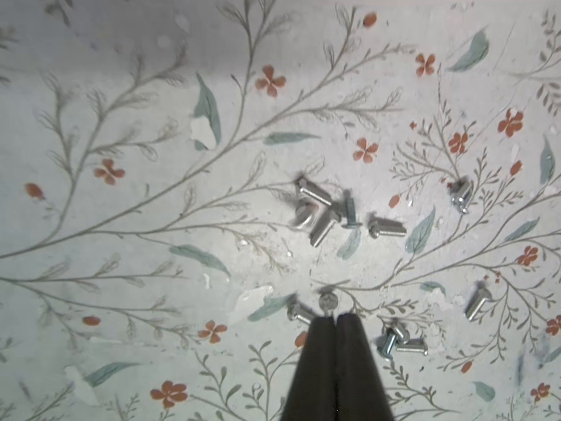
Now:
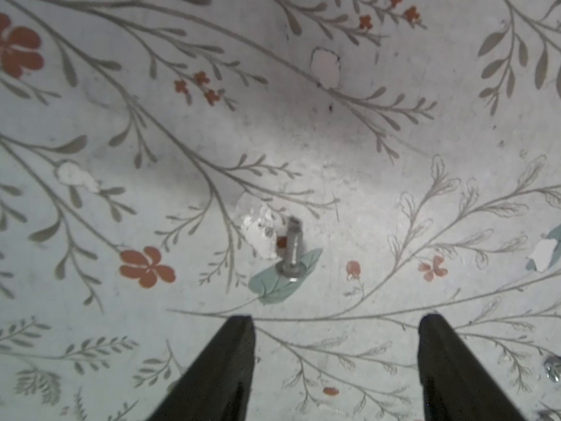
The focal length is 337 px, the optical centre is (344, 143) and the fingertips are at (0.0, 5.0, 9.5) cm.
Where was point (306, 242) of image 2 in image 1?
out of view
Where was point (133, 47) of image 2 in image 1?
out of view
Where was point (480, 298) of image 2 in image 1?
[174, 188]
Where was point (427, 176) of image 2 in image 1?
[45, 90]
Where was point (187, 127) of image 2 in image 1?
out of view
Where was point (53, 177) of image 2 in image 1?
out of view
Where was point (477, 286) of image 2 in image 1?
[163, 178]
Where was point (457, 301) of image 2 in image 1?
[153, 197]
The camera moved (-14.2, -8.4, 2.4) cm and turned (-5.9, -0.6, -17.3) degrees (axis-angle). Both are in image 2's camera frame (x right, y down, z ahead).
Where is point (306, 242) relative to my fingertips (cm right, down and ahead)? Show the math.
In image 1: out of view, so can't triangulate
Depth ≈ 12.4 cm
Right of the camera ≈ -1.4 cm
Down from the camera ≈ 3.4 cm
From the fingertips = (right, down, depth) - fingertips = (-1.4, 3.4, 12.4) - (0.0, 5.0, 9.5) = (-1.4, -1.6, 2.9) cm
Between the fingers? no
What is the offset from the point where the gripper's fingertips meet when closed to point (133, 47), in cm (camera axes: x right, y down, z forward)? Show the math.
In image 1: out of view, so can't triangulate
Depth ≈ 9.2 cm
Right of the camera ≈ -5.7 cm
Down from the camera ≈ -2.4 cm
From the fingertips = (right, down, depth) - fingertips = (-5.7, -2.4, 9.2) - (0.0, 5.0, 9.5) = (-5.7, -7.4, -0.3) cm
Between the fingers? no
